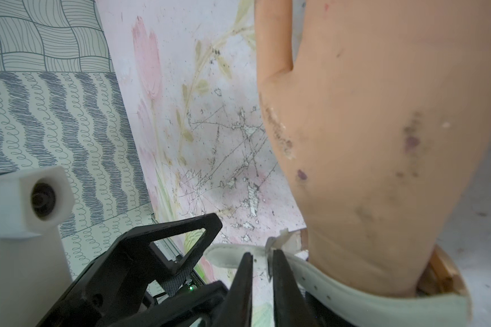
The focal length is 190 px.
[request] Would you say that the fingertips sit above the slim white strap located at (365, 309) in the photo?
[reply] yes
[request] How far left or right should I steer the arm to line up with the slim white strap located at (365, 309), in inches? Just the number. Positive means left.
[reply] -1.5
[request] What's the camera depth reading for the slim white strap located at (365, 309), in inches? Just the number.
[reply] 2.6
